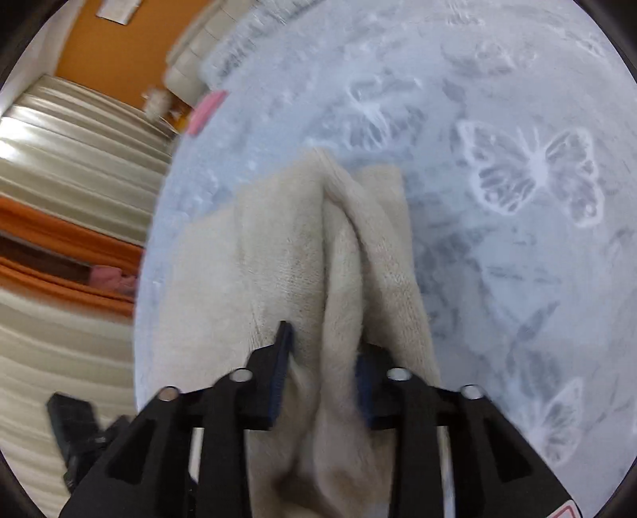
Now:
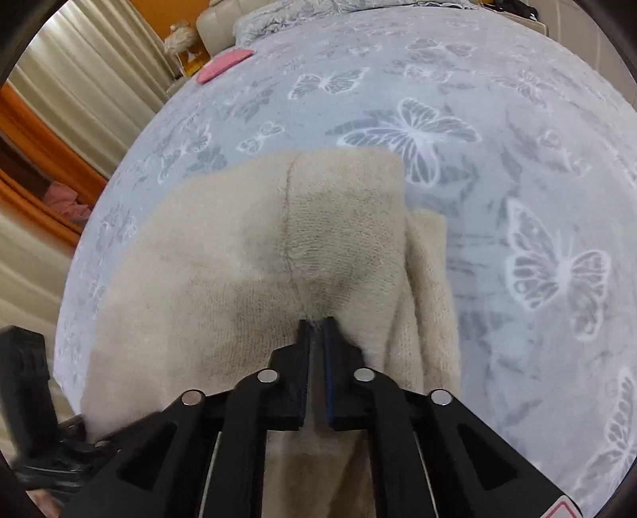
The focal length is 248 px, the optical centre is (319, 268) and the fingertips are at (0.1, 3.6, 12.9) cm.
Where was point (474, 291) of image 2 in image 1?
[446, 217]
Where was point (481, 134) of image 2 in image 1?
[420, 78]
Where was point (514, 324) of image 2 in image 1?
[497, 233]
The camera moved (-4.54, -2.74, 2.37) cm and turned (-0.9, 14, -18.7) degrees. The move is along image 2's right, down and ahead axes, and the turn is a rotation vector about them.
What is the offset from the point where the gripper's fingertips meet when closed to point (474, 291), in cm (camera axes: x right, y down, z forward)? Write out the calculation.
In image 1: (446, 217)
Lens distortion: too large to triangulate
Estimated depth ~ 13.1 cm
Right of the camera ~ 9.5 cm
Down from the camera ~ 1.4 cm
From the fingertips = (right, down, depth) - fingertips = (9.5, 1.4, 13.1) - (0.1, 3.6, 12.9) = (9.4, -2.2, 0.2) cm
Would closing now pinch that exact spot? no
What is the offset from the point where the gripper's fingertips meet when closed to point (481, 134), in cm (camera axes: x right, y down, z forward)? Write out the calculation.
In image 1: (420, 78)
Lens distortion: noticeable, but triangulation still works here
With the camera's turn undone = (420, 78) rotated by (0.9, -14, 18.7) degrees = (406, 119)
Shift in x = 406 - 481 = -75 px
Pixels from centre = 406 - 319 = 87 px
Depth = (focal length * move right - pixels from centre * move ahead) / shift = (248 * (-4.54) - 87 * 2.37) / (-75) = (-1125.92 - 206.19) / (-75) = -1332.11 / (-75) = 17.8 cm
Right of the camera ~ 16.0 cm
Down from the camera ~ -13.2 cm
From the fingertips = (right, down, depth) - fingertips = (16.0, -13.2, 17.8) - (0.1, 3.6, 12.9) = (15.9, -16.8, 4.9) cm
Would closing now pinch that exact spot? no
